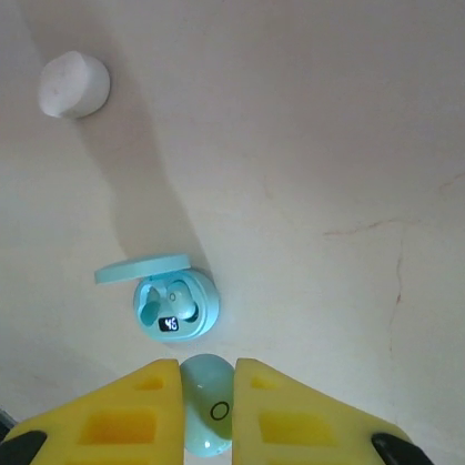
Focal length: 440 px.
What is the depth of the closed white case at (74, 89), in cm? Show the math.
Actual span ≈ 4.4 cm
Opposite edges: (74, 51), (74, 118)
Span in pixels = 118 − 51 = 67 px
Depth = focal length × actual span ÷ span in pixels = 440 × 4.4 ÷ 67 = 28.9 cm
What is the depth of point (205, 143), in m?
0.26
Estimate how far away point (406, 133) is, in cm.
19.0
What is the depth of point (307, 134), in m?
0.22
